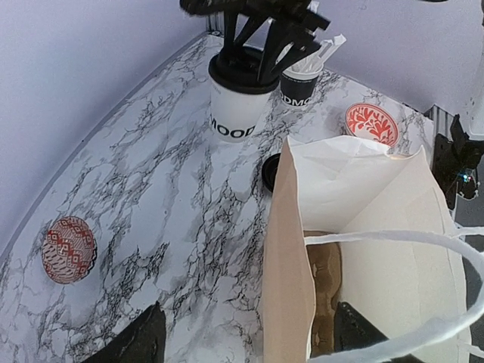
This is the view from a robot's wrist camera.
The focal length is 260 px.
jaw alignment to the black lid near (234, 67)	left 15 mm / up 98 mm
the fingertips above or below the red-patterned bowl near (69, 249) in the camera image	below
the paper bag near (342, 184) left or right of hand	right
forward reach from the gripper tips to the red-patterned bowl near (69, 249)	237 mm
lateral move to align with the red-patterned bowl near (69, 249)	left 327 mm
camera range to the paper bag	214 mm
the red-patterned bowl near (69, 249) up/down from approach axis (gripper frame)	down 176 mm
